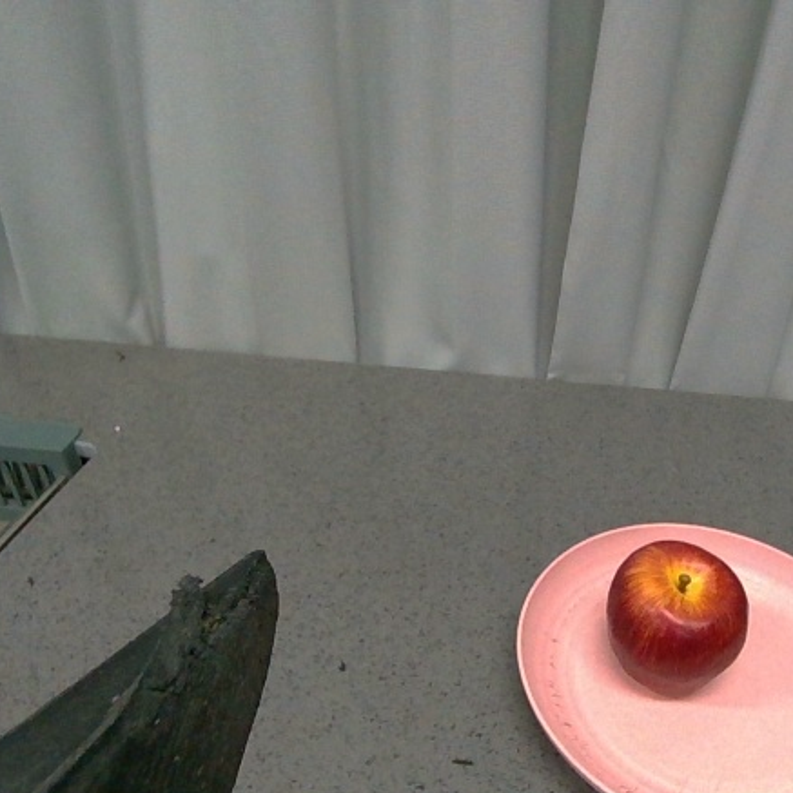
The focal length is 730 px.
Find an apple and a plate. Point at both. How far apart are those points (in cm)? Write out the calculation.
Apple: pixel (677, 603), depth ~ 39.4 cm
Plate: pixel (786, 753), depth ~ 39.5 cm
Offset in the image plane ~ 10.3 cm
Depth offset = 39.5 - 39.4 = 0.1 cm
Total distance = sqrt(offset in the image plane**2 + depth offset**2) = sqrt(10.3**2 + 0.1**2) = 10.3 cm
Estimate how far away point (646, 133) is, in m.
0.616
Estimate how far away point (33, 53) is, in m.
0.631
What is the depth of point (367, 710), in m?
0.411
